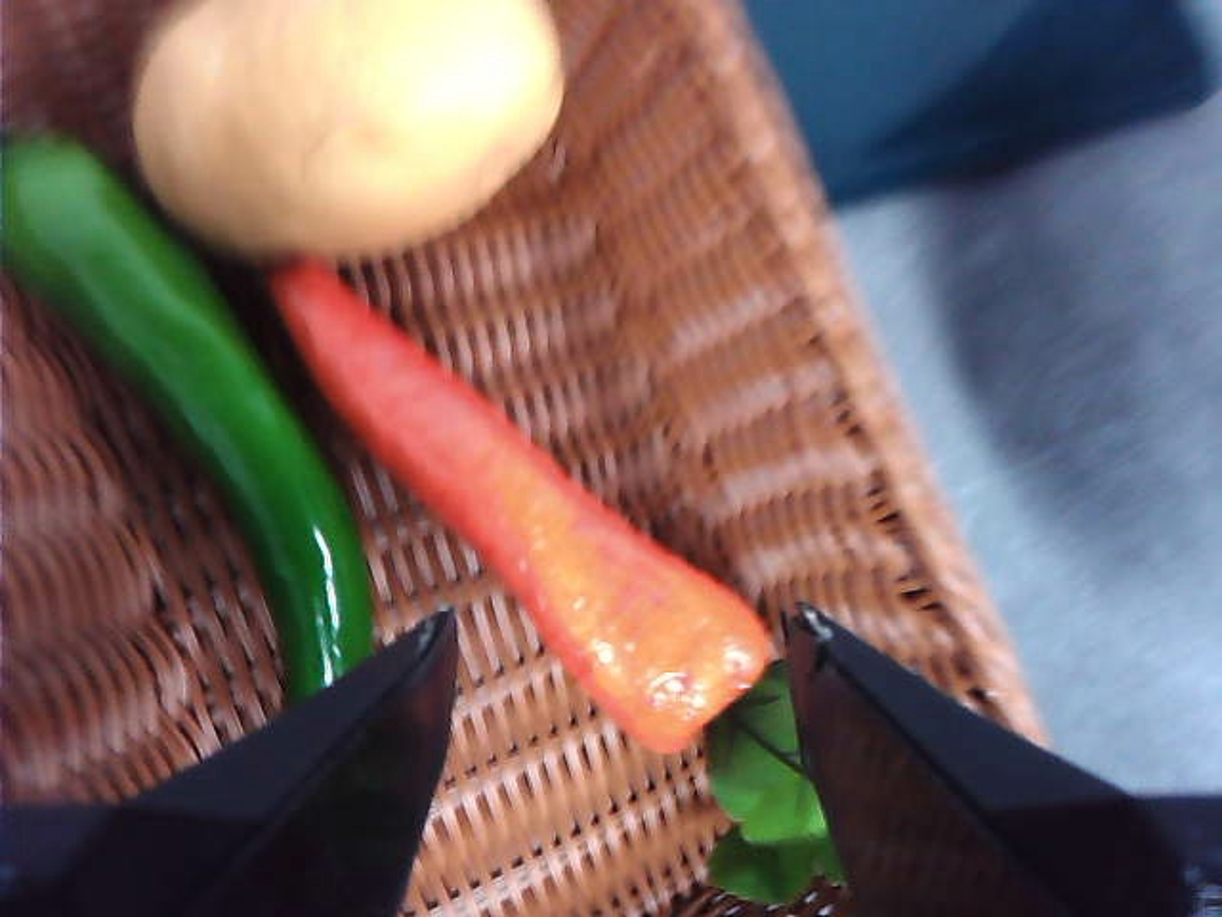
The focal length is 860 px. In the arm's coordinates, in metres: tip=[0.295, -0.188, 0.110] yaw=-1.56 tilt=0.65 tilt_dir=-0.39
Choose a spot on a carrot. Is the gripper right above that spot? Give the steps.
Carrot: at (659, 640)
Going straight down, the gripper lands at: (524, 647)
Error right in the image ≈ 0.023 m
Error up in the image ≈ 0.000 m
Image right, in the arm's axes = (cos(yaw), sin(yaw)) = (cos(-1.56), sin(-1.56)) = (0.011, -1.000)
Image up, in the arm's axes = (-sin(yaw), cos(yaw)) = (1.000, 0.011)
Move = error right · image right + error up · image up = 0.023 · (0.011, -1.000) + 0.000 · (1.000, 0.011) = (0.000, -0.023) m
Goal = tip + move = (0.295, -0.188) + (0.000, -0.023) = (0.295, -0.211) m
Distance to move = √(0.000² + (-0.023)²) = 0.023 m
Lined up (within 0.02 m)? 0.023 ≥ 0.02, so no
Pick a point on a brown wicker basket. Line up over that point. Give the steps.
Brown wicker basket: at (646, 300)
Going straight down, the gripper lands at: (524, 647)
Error right in the image ≈ 0.030 m
Error up in the image ≈ 0.091 m
Image right, in the arm's axes = (cos(yaw), sin(yaw)) = (cos(-1.56), sin(-1.56)) = (0.011, -1.000)
Image up, in the arm's axes = (-sin(yaw), cos(yaw)) = (1.000, 0.011)
Move = error right · image right + error up · image up = 0.030 · (0.011, -1.000) + 0.091 · (1.000, 0.011) = (0.091, -0.029) m
Goal = tip + move = (0.295, -0.188) + (0.091, -0.029) = (0.386, -0.217) m
Distance to move = √(0.091² + (-0.029)²) = 0.096 m
Lined up before moving (within 0.02 m)? 0.096 ≥ 0.02, so no
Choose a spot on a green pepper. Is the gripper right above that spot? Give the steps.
Green pepper: at (86, 249)
Going straight down, the gripper lands at: (524, 647)
Error right in the image ≈ -0.095 m
Error up in the image ≈ 0.077 m
Image right, in the arm's axes = (cos(yaw), sin(yaw)) = (cos(-1.56), sin(-1.56)) = (0.011, -1.000)
Image up, in the arm's axes = (-sin(yaw), cos(yaw)) = (1.000, 0.011)
Move = error right · image right + error up · image up = -0.095 · (0.011, -1.000) + 0.077 · (1.000, 0.011) = (0.076, 0.096) m
Goal = tip + move = (0.295, -0.188) + (0.076, 0.096) = (0.371, -0.092) m
Distance to move = √(0.076² + 0.096²) = 0.122 m
Lined up (within 0.02 m)? 0.122 ≥ 0.02, so no
